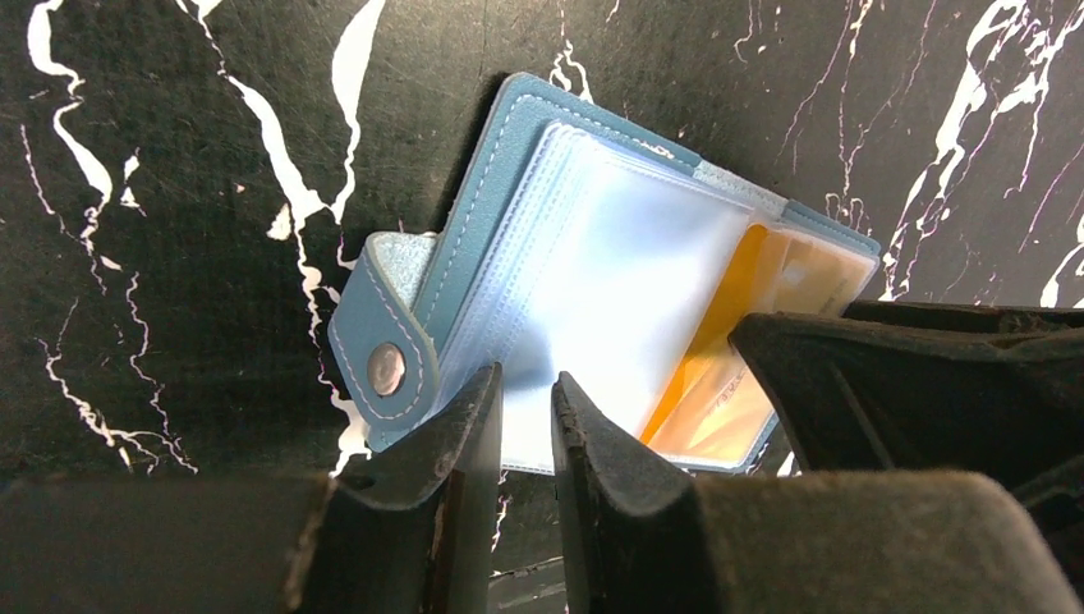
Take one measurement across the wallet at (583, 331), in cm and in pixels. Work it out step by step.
Physical size ≈ 10.7 cm
Edge pixels: (516, 468), (675, 144)
Size in pixels = √((675 - 516)² + (468 - 144)²) = 361 px
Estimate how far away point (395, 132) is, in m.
0.116
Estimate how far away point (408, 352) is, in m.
0.113
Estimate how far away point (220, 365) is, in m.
0.125
